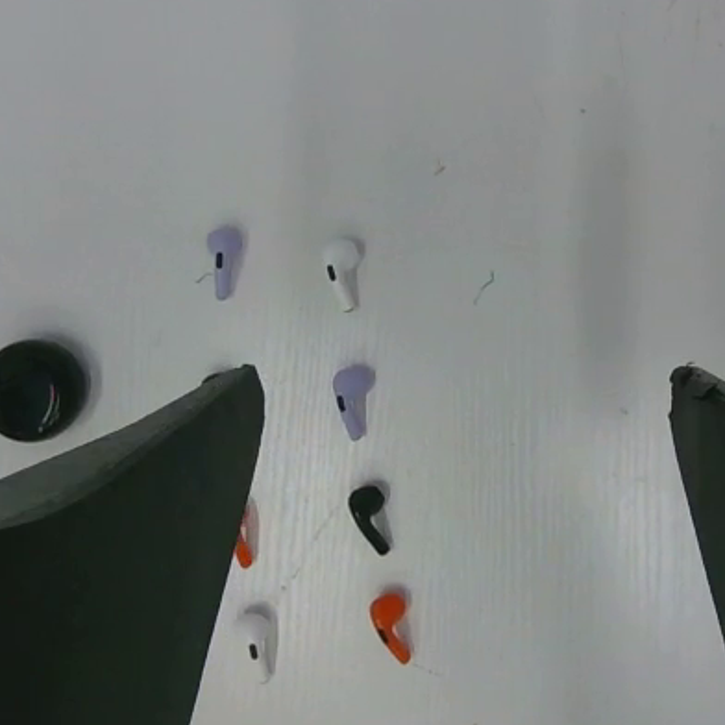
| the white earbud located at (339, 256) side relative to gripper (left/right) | left |
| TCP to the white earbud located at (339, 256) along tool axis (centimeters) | 14.8 |
